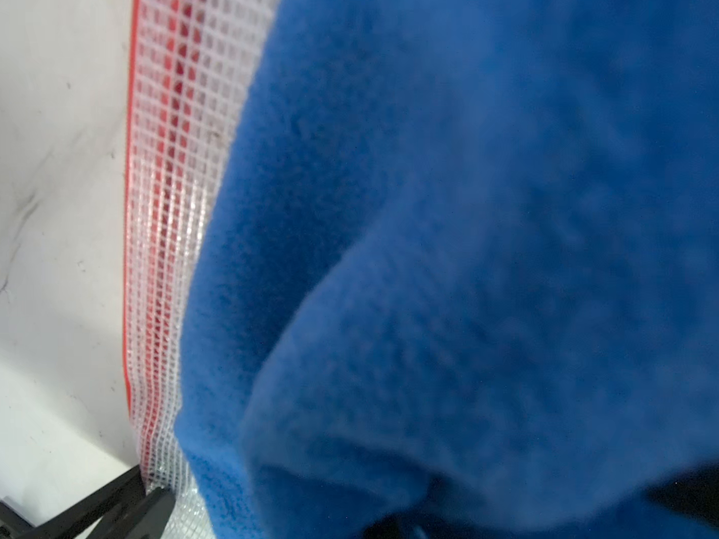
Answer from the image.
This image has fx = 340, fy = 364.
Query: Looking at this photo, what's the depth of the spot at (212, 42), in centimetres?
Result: ~7.6 centimetres
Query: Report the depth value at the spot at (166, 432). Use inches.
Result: ~5.7 inches
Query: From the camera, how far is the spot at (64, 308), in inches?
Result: ~5.7 inches
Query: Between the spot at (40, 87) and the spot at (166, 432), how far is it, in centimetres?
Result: ~12.9 centimetres
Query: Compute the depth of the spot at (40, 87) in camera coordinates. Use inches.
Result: ~4.1 inches
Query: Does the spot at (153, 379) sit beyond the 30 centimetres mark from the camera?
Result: no
